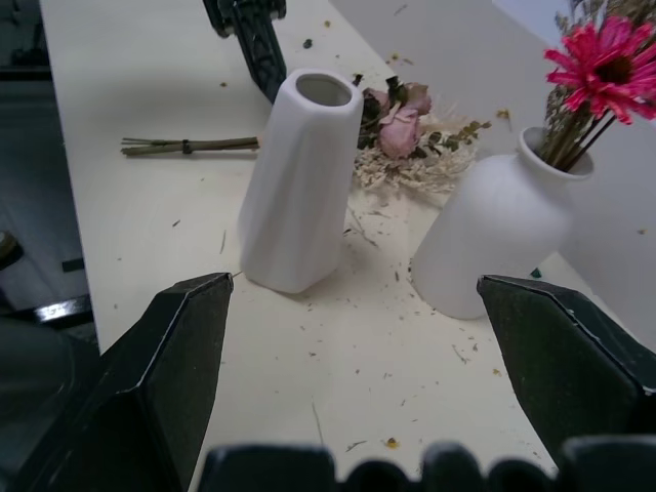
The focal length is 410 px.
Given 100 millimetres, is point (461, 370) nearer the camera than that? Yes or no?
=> No
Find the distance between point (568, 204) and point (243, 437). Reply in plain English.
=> The distance separating point (568, 204) and point (243, 437) is roughly 238 millimetres.
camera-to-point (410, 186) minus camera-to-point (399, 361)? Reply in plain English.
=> The difference in camera distance, point (410, 186) minus point (399, 361), is 95 millimetres.
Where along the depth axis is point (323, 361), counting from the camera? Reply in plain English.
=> Point (323, 361) has a depth from the camera of 274 millimetres.
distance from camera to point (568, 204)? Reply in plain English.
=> The estimated depth of point (568, 204) from the camera is 246 millimetres.
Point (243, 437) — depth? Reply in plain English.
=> The range from the camera to point (243, 437) is 232 millimetres.
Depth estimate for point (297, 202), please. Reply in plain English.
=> The estimated depth of point (297, 202) from the camera is 235 millimetres.
